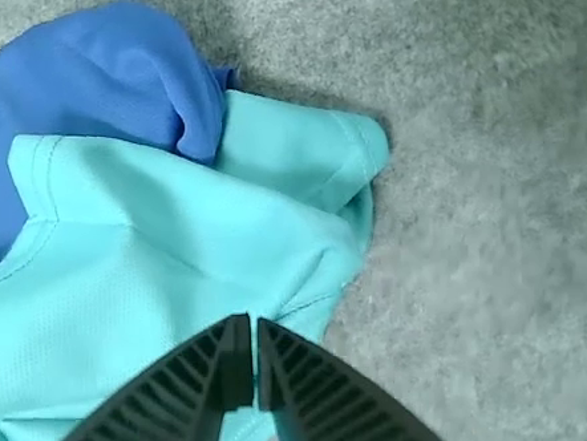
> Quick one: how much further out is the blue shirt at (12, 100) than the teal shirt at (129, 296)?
approximately 1.7 in
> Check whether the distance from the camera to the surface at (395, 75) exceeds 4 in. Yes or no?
yes
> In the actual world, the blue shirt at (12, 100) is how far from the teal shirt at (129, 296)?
approximately 4.1 in
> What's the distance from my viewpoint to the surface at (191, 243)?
approximately 8.8 in
